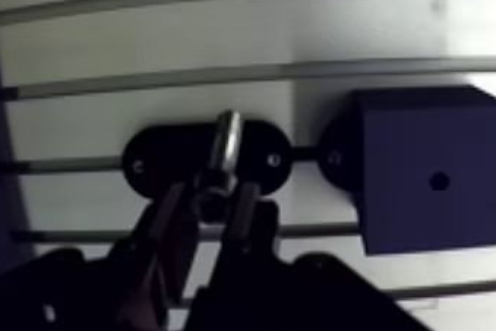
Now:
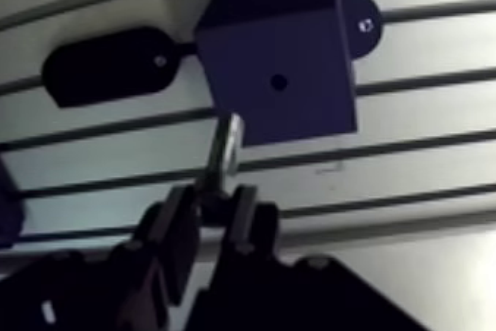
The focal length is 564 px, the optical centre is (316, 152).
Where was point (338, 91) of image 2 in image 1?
[495, 199]
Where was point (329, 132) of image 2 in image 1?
[475, 243]
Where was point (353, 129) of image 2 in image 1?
out of view
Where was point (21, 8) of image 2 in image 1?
[116, 72]
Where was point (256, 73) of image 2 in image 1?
[419, 170]
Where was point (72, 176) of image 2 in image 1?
hidden
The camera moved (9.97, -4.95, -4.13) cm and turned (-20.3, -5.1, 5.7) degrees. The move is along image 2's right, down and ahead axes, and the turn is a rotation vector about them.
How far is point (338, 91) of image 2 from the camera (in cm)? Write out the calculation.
Match in image 1: (495, 199)
Lens distortion: too large to triangulate
Depth ≈ 29.5 cm
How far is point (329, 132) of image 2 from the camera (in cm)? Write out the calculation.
Match in image 1: (475, 243)
Lens distortion: too large to triangulate
Depth ≈ 31.0 cm
